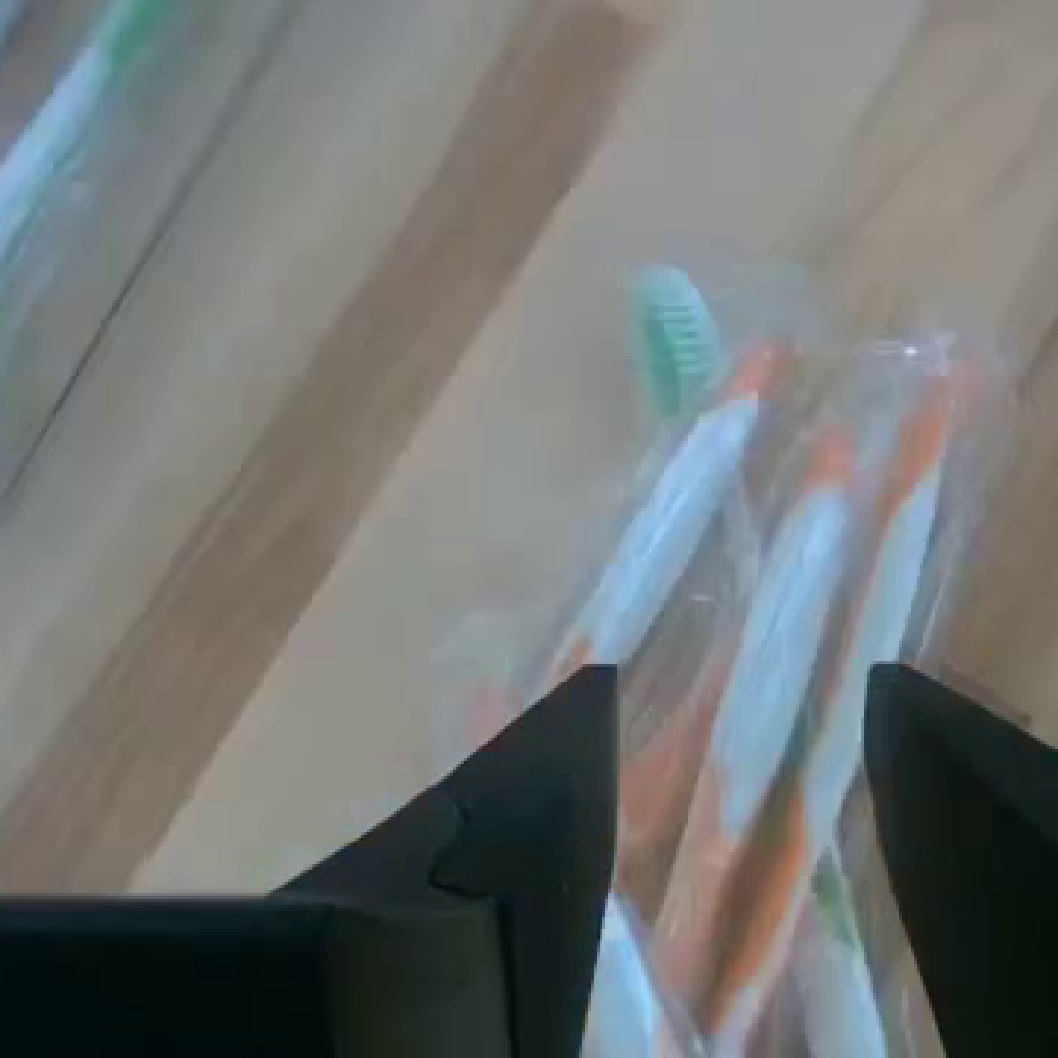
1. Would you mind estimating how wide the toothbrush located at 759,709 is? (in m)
0.014
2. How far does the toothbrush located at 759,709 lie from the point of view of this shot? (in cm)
16.8
